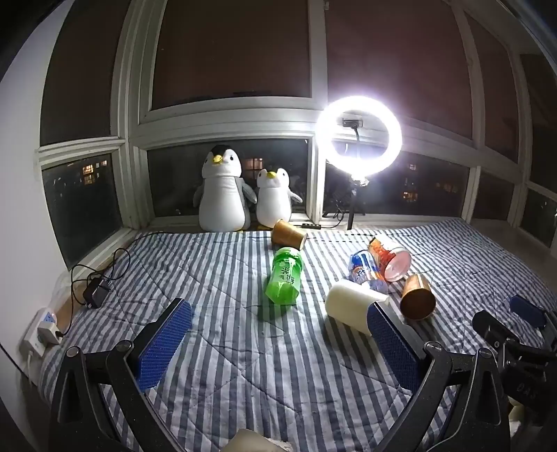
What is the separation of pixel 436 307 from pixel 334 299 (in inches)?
9.83

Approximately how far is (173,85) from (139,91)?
0.453 ft

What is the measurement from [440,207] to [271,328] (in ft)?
3.351

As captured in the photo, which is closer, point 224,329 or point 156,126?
point 224,329

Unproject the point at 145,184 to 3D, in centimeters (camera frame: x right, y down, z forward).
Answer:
(-53.7, -21.2, 72.0)

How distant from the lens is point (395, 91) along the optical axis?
2.007 feet

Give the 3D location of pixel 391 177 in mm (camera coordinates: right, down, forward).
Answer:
(465, -248, 789)

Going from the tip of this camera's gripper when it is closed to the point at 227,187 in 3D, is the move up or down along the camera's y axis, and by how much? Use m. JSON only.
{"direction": "up", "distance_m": 0.188}

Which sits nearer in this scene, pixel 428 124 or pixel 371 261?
pixel 371 261

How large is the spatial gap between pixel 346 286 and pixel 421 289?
0.476 ft

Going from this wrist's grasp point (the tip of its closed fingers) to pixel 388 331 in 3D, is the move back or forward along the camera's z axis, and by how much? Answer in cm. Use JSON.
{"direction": "back", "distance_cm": 4.4}

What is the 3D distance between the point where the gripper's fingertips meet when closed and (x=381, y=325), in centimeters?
6.4

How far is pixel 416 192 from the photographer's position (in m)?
0.818

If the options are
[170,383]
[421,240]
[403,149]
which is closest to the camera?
[170,383]

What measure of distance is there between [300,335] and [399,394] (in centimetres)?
18.8

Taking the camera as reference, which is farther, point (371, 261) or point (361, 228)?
point (361, 228)

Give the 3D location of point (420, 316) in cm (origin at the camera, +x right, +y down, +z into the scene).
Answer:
(26.9, 15.4, 32.7)

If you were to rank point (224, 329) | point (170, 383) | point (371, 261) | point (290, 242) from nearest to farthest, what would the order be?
point (170, 383) < point (224, 329) < point (371, 261) < point (290, 242)

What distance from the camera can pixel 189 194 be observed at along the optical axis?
2.565ft

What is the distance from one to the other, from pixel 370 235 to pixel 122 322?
72.1cm

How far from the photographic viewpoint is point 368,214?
0.843 metres

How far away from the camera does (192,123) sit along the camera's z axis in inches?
24.05

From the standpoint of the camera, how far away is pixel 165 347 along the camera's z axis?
0.270 feet

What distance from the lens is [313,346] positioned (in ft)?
0.992

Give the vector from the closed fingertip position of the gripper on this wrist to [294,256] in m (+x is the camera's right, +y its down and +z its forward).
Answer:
(0.031, 0.006, 0.313)

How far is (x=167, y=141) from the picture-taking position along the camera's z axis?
0.639 metres

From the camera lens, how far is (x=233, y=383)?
23.9 centimetres
